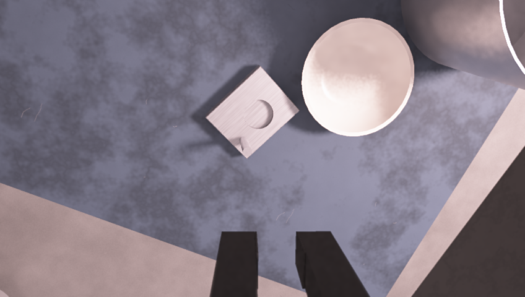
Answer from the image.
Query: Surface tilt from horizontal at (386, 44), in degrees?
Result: 52
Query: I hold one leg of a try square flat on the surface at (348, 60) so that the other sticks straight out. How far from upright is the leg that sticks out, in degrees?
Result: 0
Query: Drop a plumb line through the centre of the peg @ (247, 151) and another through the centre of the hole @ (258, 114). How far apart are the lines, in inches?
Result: 1.0
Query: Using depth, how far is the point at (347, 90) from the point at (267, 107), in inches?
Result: 2.8
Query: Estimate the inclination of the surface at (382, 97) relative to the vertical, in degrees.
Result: 44
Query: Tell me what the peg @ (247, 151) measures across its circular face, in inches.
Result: 0.3
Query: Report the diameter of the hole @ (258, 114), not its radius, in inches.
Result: 1.0
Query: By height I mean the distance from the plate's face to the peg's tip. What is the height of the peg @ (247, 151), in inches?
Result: 1.3
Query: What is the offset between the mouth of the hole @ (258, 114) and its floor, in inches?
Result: 0.2
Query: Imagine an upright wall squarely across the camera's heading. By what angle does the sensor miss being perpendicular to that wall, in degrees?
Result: 18
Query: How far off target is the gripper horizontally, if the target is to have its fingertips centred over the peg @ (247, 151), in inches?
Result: 0.7
